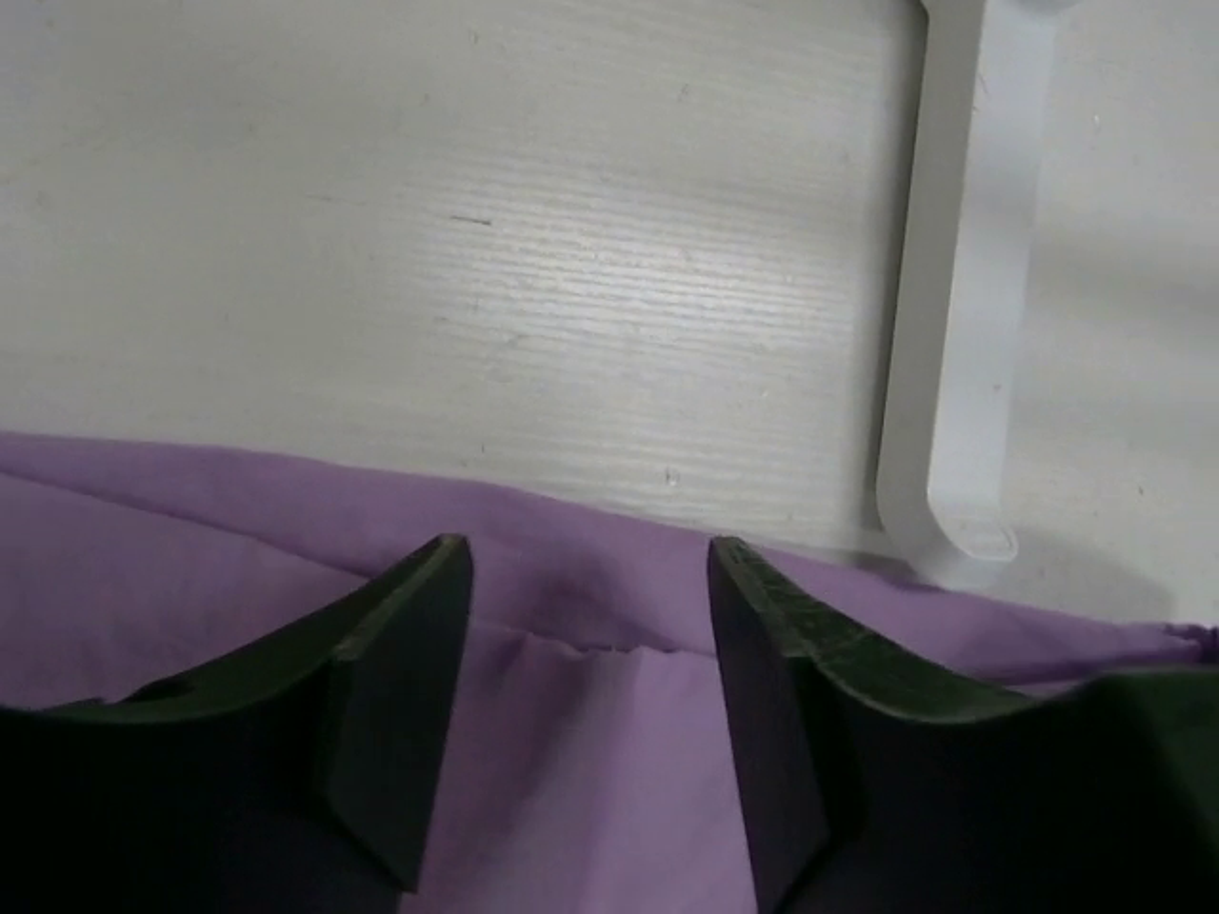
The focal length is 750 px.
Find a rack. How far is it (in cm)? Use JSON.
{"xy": [953, 381], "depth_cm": 20.0}
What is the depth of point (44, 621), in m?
0.153
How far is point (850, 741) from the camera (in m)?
0.063
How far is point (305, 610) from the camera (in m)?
0.168
